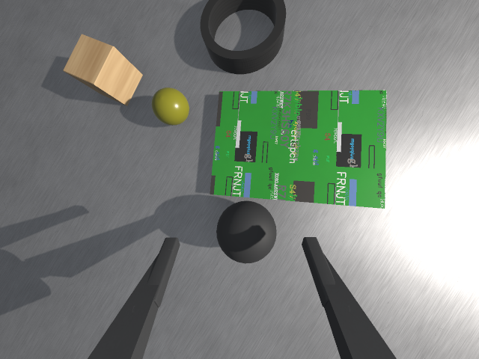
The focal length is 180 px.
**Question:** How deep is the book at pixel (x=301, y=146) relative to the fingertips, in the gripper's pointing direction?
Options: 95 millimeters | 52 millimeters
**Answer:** 95 millimeters

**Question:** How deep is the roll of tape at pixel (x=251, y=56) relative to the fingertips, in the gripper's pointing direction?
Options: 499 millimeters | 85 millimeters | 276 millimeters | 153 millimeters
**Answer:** 153 millimeters

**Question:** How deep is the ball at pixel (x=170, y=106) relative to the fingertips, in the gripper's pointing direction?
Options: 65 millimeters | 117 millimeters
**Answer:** 117 millimeters

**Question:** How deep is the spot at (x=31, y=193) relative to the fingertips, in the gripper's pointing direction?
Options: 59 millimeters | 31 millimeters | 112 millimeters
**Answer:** 112 millimeters

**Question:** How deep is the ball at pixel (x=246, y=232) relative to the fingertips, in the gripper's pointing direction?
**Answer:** 17 millimeters

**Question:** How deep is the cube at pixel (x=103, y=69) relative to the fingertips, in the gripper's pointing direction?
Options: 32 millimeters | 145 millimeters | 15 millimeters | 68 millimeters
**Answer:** 145 millimeters

